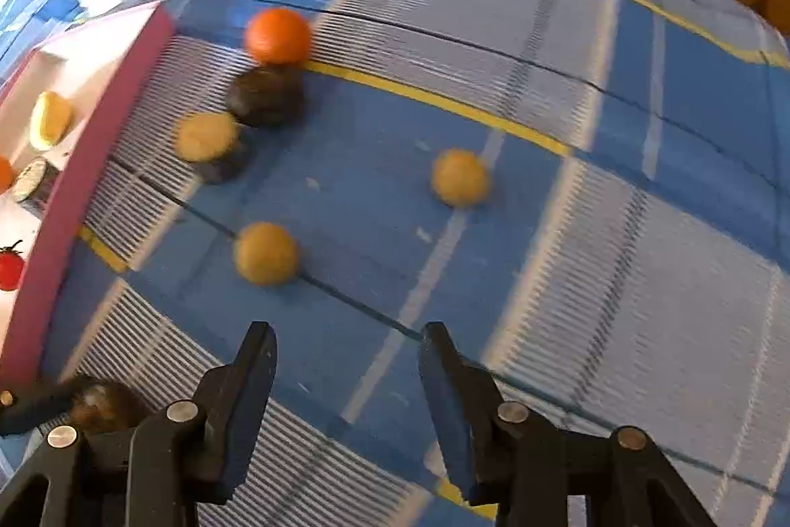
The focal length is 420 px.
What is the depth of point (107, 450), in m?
0.062
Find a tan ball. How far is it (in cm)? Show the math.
Pixel: (458, 180)
Edges: (461, 149), (461, 207)
Apparent size = 207 - 149 = 58 px
True size: about 2.4 cm
Distance = focal length * true size / apparent size = 420 * 2.4 / 58 = 17.4 cm
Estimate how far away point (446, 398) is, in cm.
8.9
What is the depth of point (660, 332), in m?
0.134
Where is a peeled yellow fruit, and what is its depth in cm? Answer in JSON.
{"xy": [49, 122], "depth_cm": 24.2}
